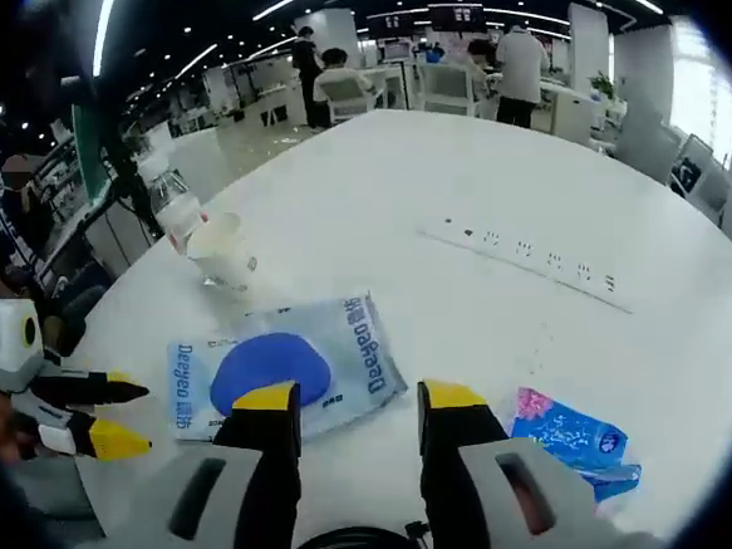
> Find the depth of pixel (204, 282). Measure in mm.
311 millimetres.
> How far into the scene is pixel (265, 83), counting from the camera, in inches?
154.9 inches.
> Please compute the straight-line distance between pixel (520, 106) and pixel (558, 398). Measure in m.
2.548 metres.
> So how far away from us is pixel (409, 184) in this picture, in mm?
403 millimetres.
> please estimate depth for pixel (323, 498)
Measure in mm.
136 millimetres.
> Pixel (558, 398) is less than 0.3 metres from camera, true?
Yep.
